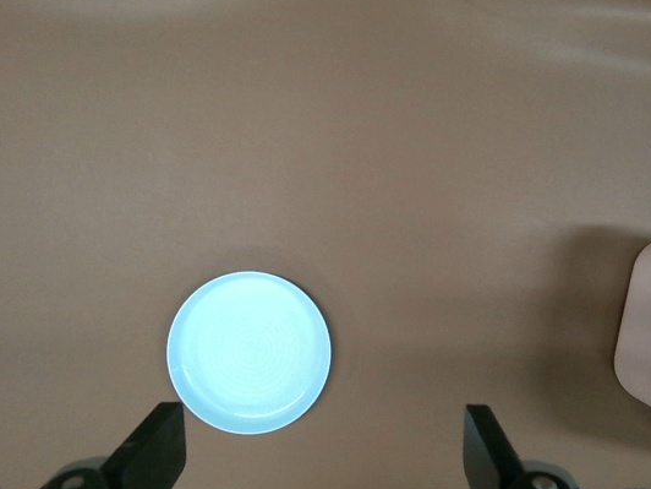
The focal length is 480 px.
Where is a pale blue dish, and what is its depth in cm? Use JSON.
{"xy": [250, 353], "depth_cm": 55.3}
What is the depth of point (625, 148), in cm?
57.2
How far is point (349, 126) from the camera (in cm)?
56.2
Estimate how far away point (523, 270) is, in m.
0.568
